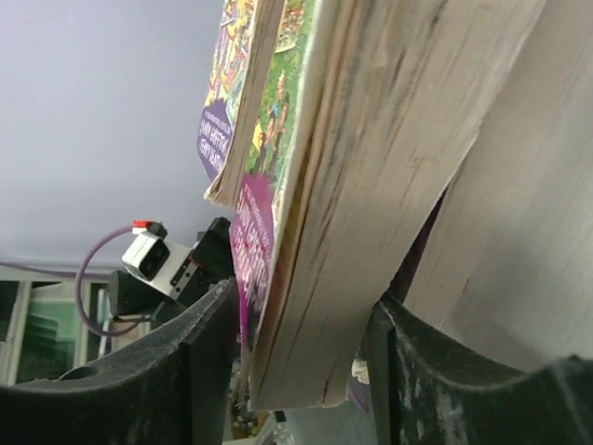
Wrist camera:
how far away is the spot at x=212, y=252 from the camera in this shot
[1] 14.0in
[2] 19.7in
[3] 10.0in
2
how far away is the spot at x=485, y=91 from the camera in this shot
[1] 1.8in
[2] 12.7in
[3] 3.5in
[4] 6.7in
3
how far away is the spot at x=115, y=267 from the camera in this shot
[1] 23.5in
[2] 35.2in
2
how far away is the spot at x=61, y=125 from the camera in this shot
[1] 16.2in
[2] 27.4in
2
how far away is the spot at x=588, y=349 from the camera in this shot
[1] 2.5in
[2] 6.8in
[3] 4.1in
3
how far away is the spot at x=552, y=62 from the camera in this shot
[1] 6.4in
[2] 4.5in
2
